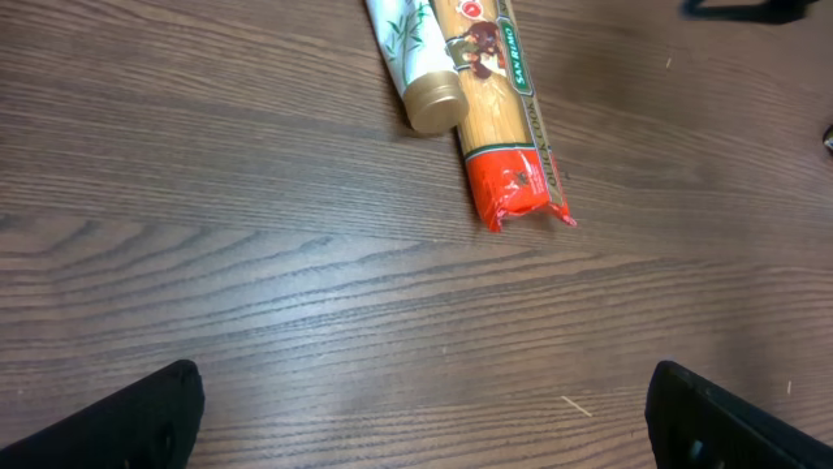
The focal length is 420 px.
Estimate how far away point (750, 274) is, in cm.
47.4
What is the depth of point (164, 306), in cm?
25.2
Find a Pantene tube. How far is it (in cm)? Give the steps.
Pixel: (409, 34)
Edge pixels: (389, 72), (445, 50)
Size in pixels = sqrt((445 - 389)**2 + (72 - 50)**2) = 60 px
Physical size ~ 4.7 cm
Depth = focal length * physical size / size in pixels = 420 * 4.7 / 60 = 32.9 cm
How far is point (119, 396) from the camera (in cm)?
7.6
